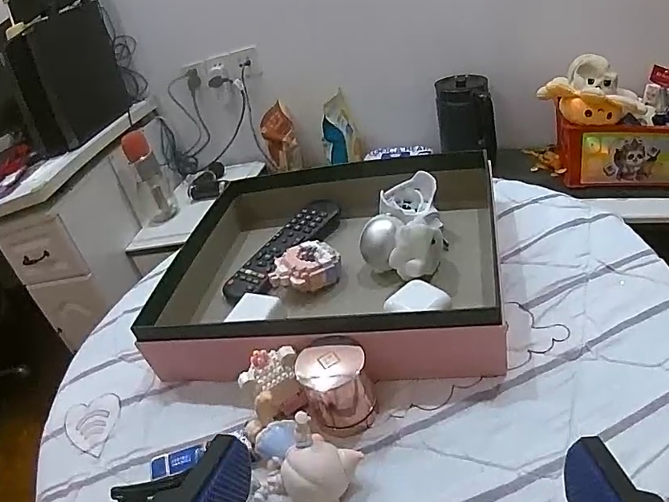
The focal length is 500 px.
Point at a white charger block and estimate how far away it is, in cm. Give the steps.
Pixel: (415, 295)
Endpoints: (389, 297), (448, 294)
Apparent size = sqrt((448 - 389)^2 + (297 - 294)^2) = 59 px
Physical size ≈ 4.4 cm
Depth = focal length * physical size / apparent size = 500 * 4.4 / 59 = 37.3 cm
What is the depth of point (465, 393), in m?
0.323
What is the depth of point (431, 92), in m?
1.200
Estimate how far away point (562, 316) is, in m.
0.357
